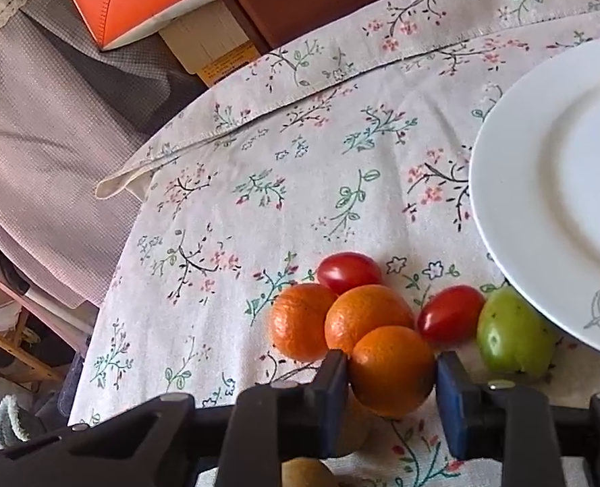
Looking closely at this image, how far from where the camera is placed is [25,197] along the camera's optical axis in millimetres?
575

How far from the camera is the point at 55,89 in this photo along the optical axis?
50.1cm

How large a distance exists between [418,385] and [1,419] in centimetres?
79.2

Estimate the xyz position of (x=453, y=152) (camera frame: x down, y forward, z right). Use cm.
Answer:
(-4.6, 24.4, 7.7)

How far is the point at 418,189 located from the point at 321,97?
0.497ft

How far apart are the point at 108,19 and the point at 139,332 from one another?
35.6 centimetres

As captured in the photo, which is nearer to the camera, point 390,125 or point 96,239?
point 390,125

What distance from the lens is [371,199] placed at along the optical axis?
0.258 metres

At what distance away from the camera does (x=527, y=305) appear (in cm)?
15.2

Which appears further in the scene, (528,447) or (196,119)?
(196,119)

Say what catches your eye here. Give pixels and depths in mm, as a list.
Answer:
- green fruit [513,334]: 148 mm
- white plate [530,169]: 197 mm
- small orange [391,367]: 130 mm

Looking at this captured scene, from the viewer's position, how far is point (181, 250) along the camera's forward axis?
0.333m

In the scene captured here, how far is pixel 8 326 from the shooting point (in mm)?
800

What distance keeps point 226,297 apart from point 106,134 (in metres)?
0.354

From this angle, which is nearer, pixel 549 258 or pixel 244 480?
pixel 244 480

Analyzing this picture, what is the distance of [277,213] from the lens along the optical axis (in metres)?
0.298

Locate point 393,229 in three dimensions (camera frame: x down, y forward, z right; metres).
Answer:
(-0.007, 0.237, 0.045)

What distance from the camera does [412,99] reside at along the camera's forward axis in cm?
29.4
